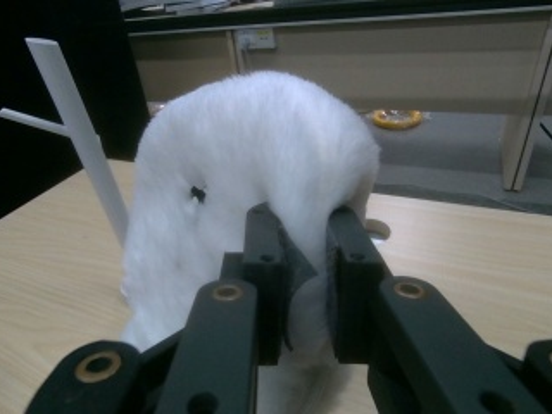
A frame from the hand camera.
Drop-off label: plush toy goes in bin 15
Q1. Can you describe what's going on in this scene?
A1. A dark robotic gripper is pinching a fluffy white object, which looks like a plush toy, above a light wooden table. A white post with a side branch stands to the left. In the background there is another desk, with a round yellow item beneath it.

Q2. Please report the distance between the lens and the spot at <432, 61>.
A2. ~141 cm.

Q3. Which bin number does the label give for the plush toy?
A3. The label says the plush toy goes in bin 15.

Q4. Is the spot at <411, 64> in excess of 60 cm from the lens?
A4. Yep.

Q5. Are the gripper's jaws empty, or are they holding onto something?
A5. Holding onto something

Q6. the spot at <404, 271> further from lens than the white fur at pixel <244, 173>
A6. Yep.

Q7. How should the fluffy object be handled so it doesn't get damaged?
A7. Squeeze it gently and lift it slowly so the soft material isn't pulled or torn.

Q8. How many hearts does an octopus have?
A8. Three hearts

